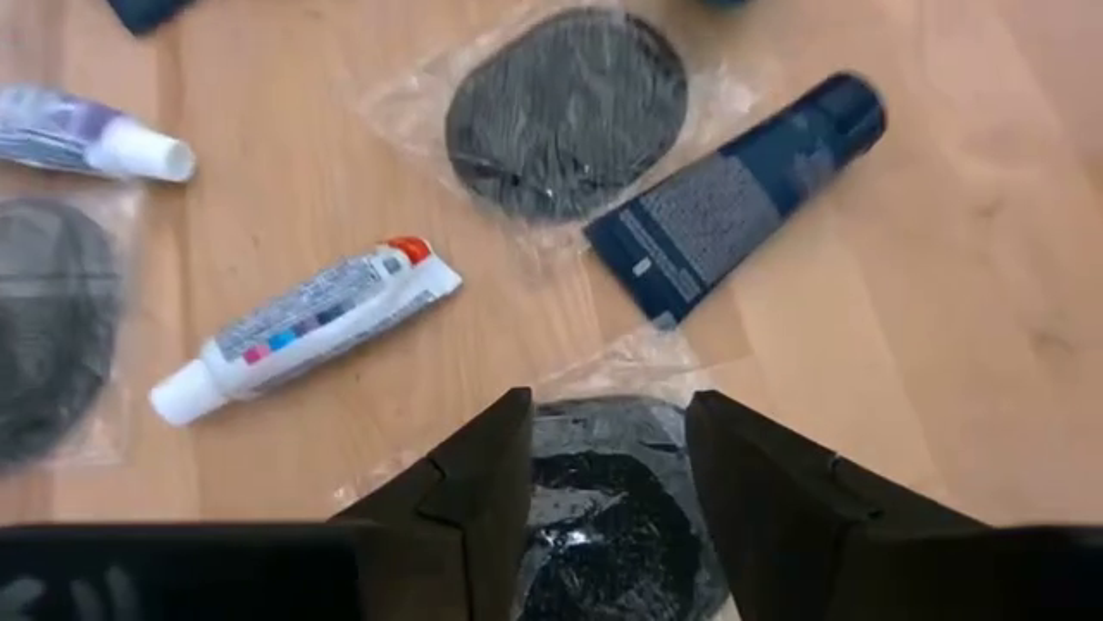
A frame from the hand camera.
**Question:** If objects were handed over in order from the top of the image to the bottom, which of the disc or the dark tube at (741, 192) would be handed over last?
(A) the disc
(B) the dark tube
**Answer:** A

**Question:** If this photo were printed on thin paper and viewed through the back against a light, would the white tube at (302, 328) appear to the right or left of the disc?
(A) left
(B) right
**Answer:** B

**Question:** Tracing a straight line with your finger from the dark tube at (741, 192) toward the white tube at (302, 328), do you move right or left?
(A) right
(B) left
**Answer:** B

